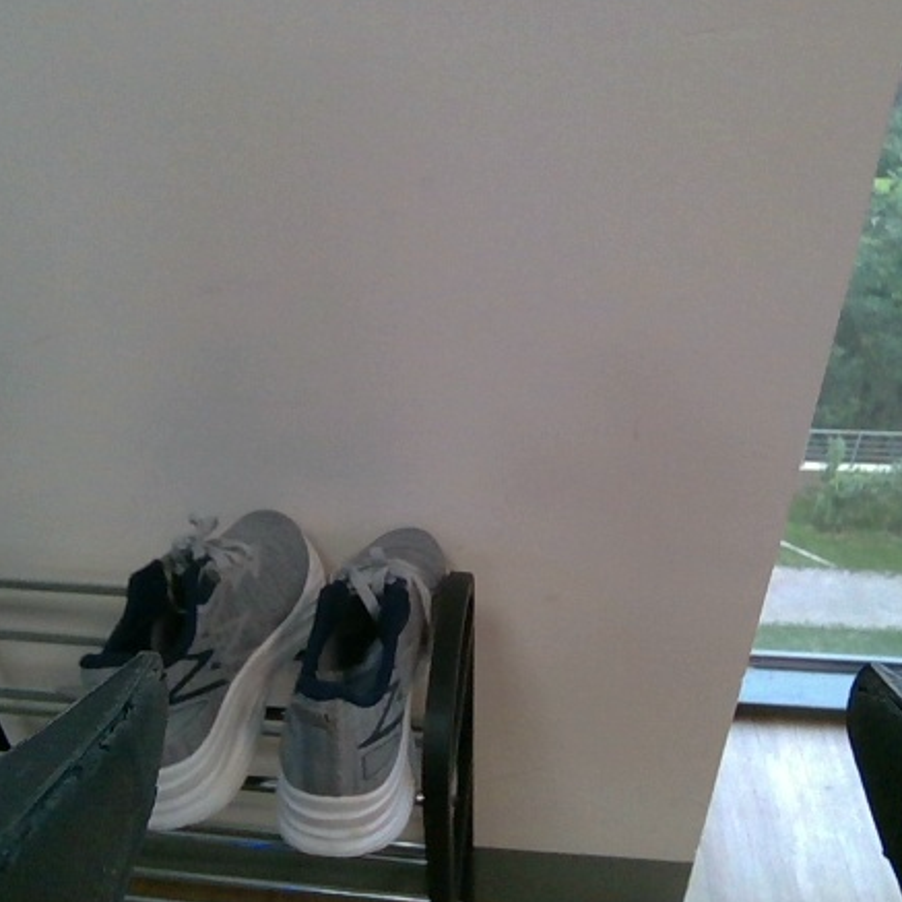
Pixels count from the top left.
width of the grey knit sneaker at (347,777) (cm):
7
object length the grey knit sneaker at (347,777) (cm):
22
